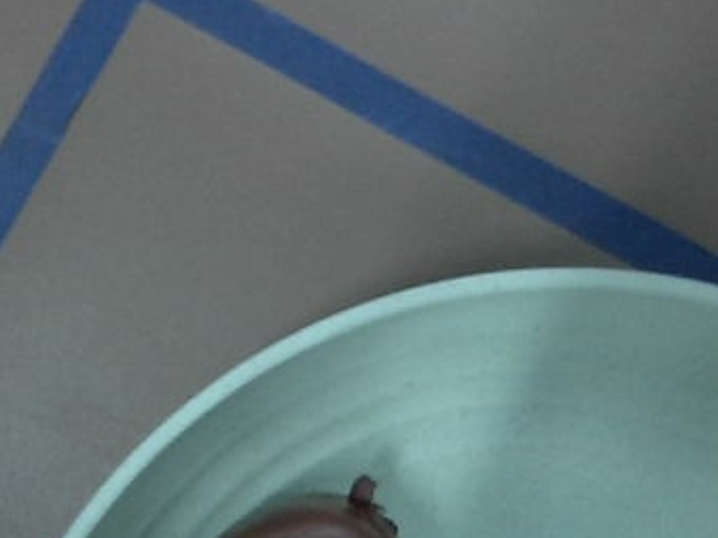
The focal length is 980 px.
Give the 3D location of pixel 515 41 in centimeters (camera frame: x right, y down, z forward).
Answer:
(3.0, -4.3, 19.3)

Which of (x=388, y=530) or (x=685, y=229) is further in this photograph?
(x=685, y=229)

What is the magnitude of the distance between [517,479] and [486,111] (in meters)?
0.070

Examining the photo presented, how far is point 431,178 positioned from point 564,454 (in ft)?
0.187

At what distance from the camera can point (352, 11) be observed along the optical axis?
0.191 meters

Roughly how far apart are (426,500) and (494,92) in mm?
78

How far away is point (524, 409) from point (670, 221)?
0.152 feet

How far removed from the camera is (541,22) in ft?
0.636

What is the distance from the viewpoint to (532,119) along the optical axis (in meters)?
0.192

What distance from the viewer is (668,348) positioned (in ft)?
0.562

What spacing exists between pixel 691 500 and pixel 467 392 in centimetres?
4.7

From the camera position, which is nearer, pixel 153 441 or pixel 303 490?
pixel 153 441

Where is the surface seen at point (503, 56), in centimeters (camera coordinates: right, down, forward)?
(2.7, -4.0, 19.3)

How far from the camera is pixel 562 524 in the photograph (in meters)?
0.182

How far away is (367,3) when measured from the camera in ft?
0.629

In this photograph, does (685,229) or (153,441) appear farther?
(685,229)

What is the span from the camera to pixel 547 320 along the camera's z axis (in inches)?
6.63

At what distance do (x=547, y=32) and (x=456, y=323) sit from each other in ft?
0.210

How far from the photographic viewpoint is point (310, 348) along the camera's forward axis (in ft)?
0.519

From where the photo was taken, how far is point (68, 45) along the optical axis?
186mm

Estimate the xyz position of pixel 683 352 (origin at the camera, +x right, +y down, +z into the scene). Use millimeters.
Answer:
(55, 14, 172)
